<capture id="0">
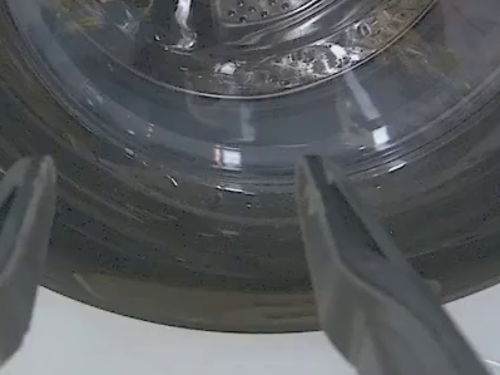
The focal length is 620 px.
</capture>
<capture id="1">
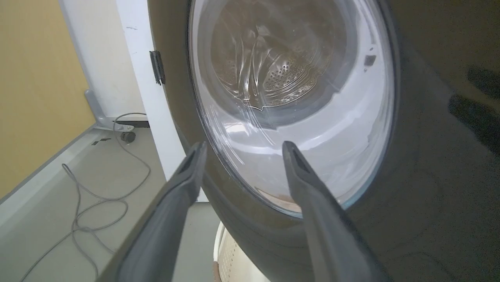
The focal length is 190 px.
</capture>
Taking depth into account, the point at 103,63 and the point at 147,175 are 58.3 centimeters apart.
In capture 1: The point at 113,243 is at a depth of 55.8 centimeters.
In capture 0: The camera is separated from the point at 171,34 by 36.8 centimeters.
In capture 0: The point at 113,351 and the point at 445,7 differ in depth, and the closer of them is the point at 445,7.
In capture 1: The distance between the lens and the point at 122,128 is 100.2 centimeters.
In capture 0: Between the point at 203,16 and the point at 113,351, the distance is 27.2 centimeters.
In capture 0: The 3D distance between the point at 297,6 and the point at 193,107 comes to 9.0 centimeters.
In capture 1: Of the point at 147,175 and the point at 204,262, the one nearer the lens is the point at 204,262.
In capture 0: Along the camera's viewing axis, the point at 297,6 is 37.5 centimeters out.
